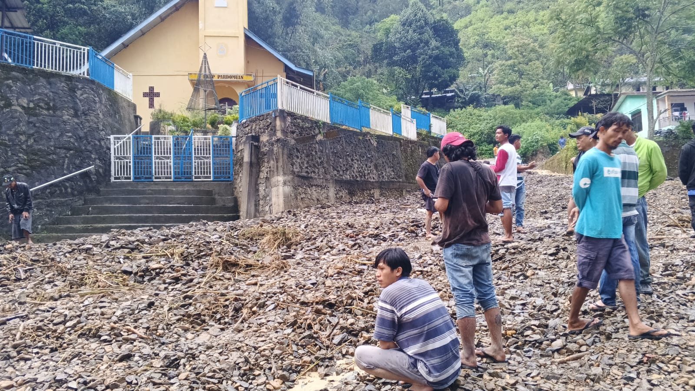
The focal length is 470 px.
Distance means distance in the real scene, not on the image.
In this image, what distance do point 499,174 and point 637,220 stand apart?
2638mm

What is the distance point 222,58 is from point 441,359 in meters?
22.3

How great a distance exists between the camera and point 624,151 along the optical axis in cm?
393

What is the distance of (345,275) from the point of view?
5.99m

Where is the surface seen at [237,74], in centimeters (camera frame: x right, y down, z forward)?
(-534, -584, 2273)

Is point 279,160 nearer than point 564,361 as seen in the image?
No

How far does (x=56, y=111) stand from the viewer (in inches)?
482

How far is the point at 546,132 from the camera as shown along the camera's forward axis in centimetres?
3117

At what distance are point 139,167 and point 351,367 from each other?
37.8 ft

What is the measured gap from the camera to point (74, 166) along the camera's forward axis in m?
12.4

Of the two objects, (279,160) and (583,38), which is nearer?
(279,160)

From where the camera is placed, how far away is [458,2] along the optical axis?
6669cm

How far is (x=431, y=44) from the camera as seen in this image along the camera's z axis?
3666 centimetres

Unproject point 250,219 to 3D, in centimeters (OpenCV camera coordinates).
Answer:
(-229, 57, 1111)

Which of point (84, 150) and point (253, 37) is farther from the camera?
point (253, 37)

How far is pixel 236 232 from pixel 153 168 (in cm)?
588

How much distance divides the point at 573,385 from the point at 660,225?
5293mm

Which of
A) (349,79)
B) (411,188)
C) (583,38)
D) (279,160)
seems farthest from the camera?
(349,79)

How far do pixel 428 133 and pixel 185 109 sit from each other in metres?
11.0

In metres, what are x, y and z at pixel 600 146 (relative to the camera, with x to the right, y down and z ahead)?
(1.98, -0.38, 3.67)

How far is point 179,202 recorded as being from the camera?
12.4 metres

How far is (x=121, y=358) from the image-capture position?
425 cm

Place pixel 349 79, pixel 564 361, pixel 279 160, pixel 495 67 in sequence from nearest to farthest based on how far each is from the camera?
pixel 564 361 → pixel 279 160 → pixel 349 79 → pixel 495 67
